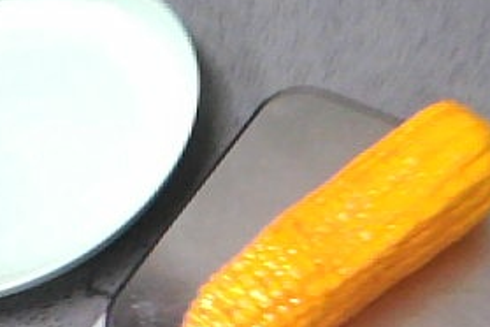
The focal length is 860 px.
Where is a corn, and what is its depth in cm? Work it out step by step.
Location: (431, 180)
Edge pixels: (298, 202), (371, 299)
Apparent span = sqrt((371 - 298)^2 + (299 - 202)^2) = 121 px
Physical span: about 4.0 cm
Distance = focal length * physical span / apparent span = 860 * 4.0 / 121 = 28.4 cm
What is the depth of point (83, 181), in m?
0.38
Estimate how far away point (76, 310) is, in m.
0.35
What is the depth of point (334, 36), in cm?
42.9
